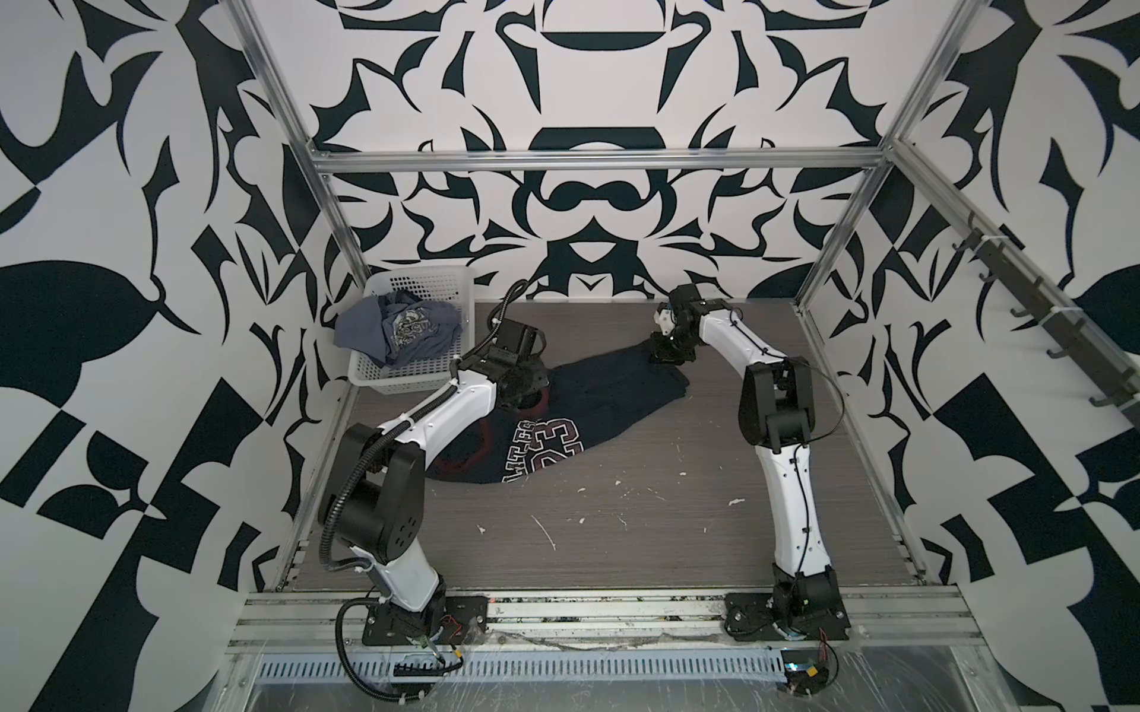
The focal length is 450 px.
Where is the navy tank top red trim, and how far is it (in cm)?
(529, 434), 92.2 cm
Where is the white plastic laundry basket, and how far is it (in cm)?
(454, 286), 120.2 cm
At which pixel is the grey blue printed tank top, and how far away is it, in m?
(401, 329), 1.071 m
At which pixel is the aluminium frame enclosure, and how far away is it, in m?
(326, 160), 0.941 m
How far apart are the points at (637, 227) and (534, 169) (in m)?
0.285
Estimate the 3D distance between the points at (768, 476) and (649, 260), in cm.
65.8
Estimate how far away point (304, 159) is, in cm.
93.3
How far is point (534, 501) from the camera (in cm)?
89.9
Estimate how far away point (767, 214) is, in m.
1.077
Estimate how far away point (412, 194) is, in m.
1.032
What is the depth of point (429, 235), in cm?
112.5
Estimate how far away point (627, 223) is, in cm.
110.2
